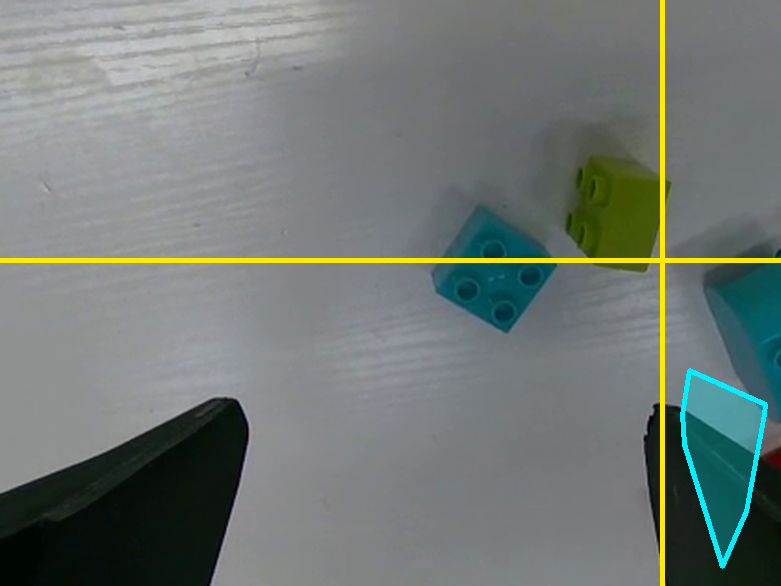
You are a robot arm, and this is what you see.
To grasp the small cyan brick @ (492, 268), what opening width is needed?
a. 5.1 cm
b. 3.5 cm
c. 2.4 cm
b
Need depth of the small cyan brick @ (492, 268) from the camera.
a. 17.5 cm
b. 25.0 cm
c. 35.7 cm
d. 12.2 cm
b
